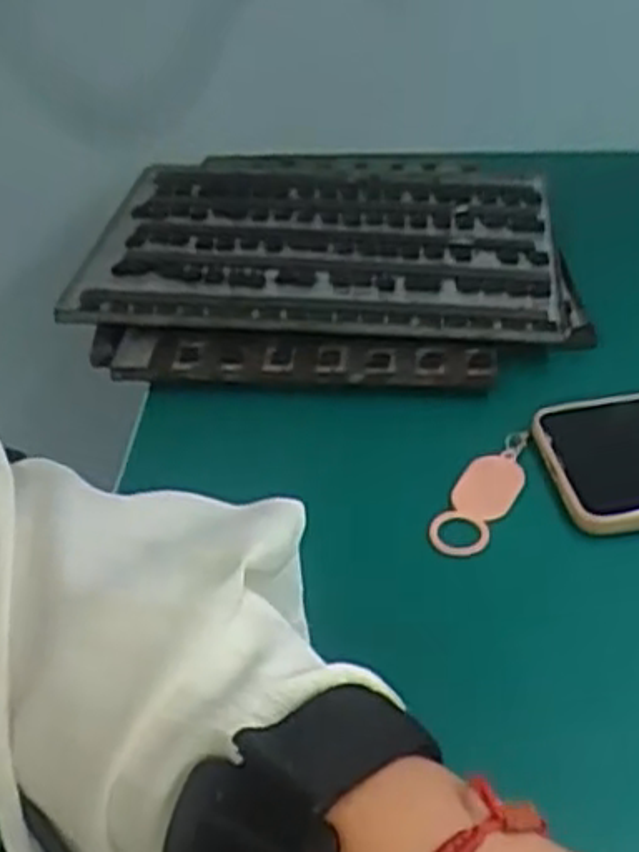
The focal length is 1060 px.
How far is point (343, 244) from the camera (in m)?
0.56
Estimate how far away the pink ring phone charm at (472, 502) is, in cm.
43.3
